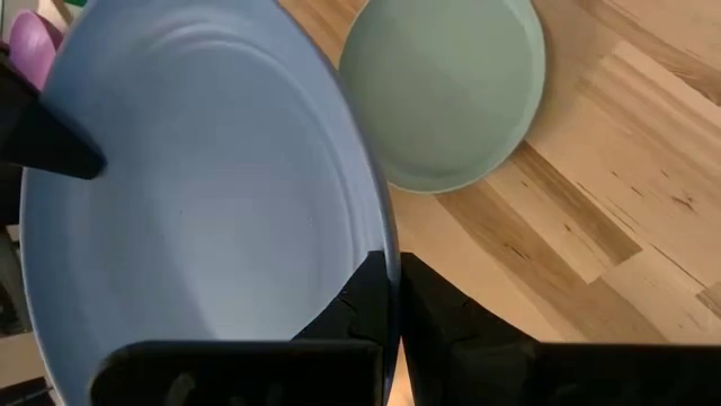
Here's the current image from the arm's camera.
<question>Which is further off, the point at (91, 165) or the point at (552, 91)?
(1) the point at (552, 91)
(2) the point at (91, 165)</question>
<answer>1</answer>
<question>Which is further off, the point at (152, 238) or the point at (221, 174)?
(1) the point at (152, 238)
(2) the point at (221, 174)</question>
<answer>1</answer>
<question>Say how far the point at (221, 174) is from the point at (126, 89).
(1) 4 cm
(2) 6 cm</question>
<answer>2</answer>
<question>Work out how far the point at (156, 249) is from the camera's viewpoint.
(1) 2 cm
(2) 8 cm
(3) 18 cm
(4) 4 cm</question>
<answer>3</answer>
